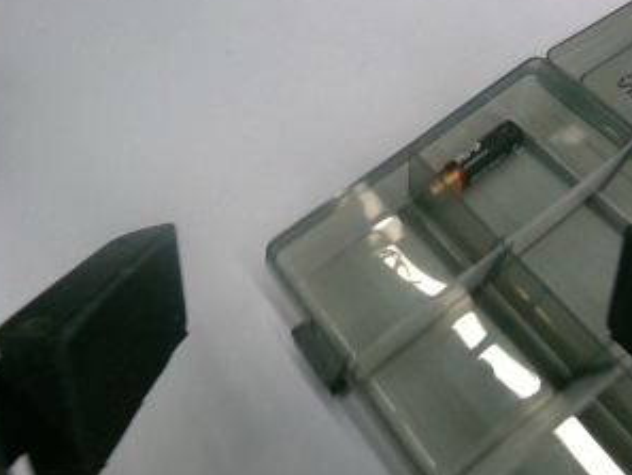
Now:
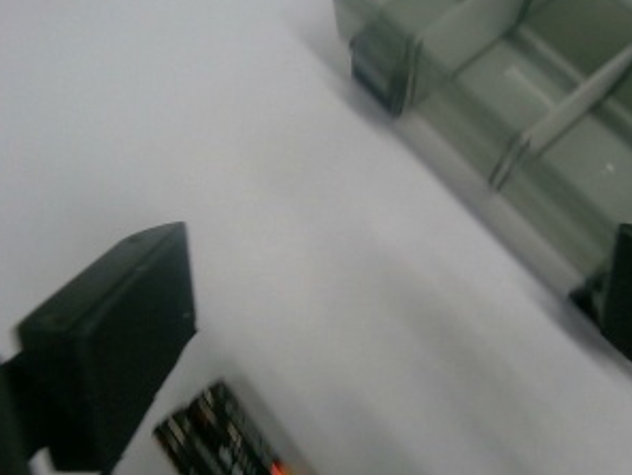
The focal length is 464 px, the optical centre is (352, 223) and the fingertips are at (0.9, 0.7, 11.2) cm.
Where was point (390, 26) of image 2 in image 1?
[324, 336]
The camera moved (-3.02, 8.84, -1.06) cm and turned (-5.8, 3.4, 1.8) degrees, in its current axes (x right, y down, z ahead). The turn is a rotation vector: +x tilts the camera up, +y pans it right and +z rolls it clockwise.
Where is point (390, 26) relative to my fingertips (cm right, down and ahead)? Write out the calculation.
In image 1: (324, 336)
Lens distortion: small
Corrected for the turn = (324, 336) rotated by (5.8, -3.4, -1.8) degrees = (300, 289)
Parallax in y = 289 − 26 = 263 px
Pixels from centre = 289 − 223 = 66 px
Depth = (focal length × move down − pixels from centre × move ahead) / parallax = (464 × 8.84 − 66 × (-1.06)) / 263 = (4101.76 − (-69.96)) / 263 = 4171.72 / 263 = 15.9 cm
Right of the camera = (x − centre x) × depth / focal length = (390 − 352) × 15.9 / 464 = 1.3 cm
Down from the camera = (y − centre y) × depth / focal length = (26 − 223) × 15.9 / 464 = -6.8 cm
From the fingertips = (right, down, depth) − fingertips = (1.3, -6.8, 15.9) − (0.9, 0.7, 11.2) = (0.4, -7.5, 4.7) cm
Would closing now pinch that exact spot? no
